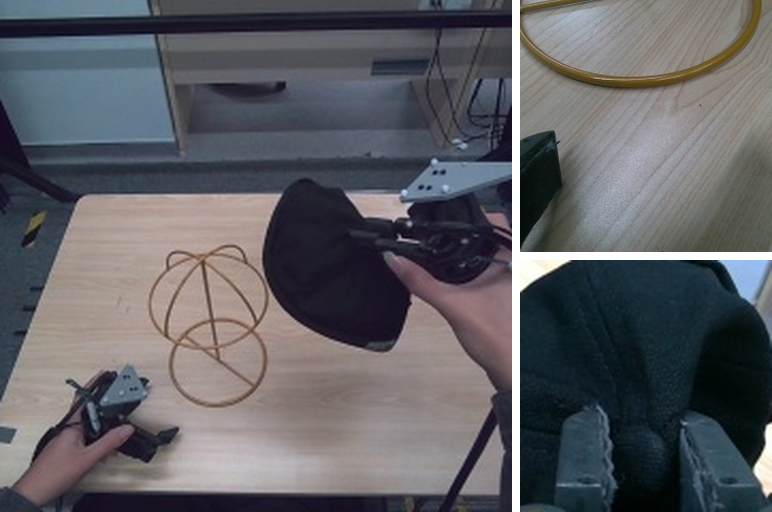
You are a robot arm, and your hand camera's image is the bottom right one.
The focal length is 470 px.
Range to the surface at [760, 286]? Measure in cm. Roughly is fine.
164 centimetres.
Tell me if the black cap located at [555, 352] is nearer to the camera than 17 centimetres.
Yes.
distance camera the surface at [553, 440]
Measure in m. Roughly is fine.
0.12 metres.
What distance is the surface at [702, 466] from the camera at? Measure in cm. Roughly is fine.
9 centimetres.
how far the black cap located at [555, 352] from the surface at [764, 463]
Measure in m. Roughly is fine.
0.45 metres.
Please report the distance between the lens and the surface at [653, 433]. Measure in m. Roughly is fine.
0.11 metres.
